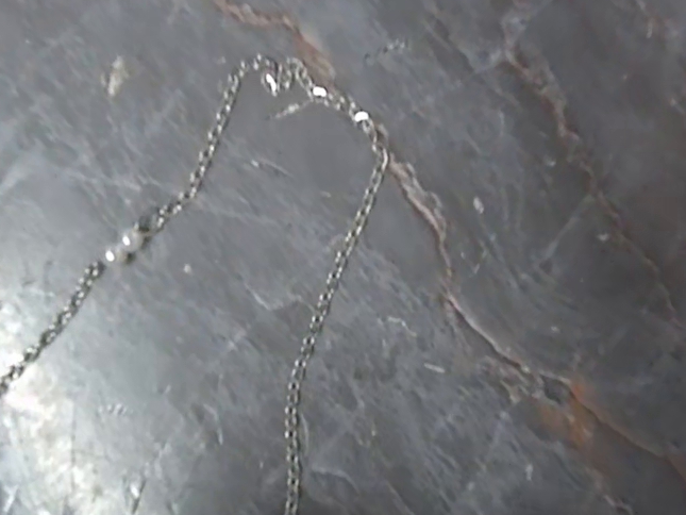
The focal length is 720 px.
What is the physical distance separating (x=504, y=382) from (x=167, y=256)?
0.061m

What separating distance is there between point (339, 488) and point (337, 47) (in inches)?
2.76

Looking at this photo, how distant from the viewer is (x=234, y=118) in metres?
0.121

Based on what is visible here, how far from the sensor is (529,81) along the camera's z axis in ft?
0.408

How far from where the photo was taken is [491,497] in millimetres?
122

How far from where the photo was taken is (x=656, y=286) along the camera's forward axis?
12.5cm

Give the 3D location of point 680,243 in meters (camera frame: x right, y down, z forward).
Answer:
(0.059, -0.003, 0.125)

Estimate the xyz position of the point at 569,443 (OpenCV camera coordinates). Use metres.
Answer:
(0.039, 0.029, 0.123)

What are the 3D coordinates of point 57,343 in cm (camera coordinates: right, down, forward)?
(-4.8, 1.3, 11.9)

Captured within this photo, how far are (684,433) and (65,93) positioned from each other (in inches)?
4.69

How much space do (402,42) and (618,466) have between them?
0.255 ft

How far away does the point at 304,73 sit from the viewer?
12.2 cm

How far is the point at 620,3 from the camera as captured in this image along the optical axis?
126 millimetres

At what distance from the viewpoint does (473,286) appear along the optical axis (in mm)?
123

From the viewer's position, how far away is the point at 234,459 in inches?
4.73

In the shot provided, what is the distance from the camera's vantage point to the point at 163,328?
0.120 m

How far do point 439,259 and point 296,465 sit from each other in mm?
41
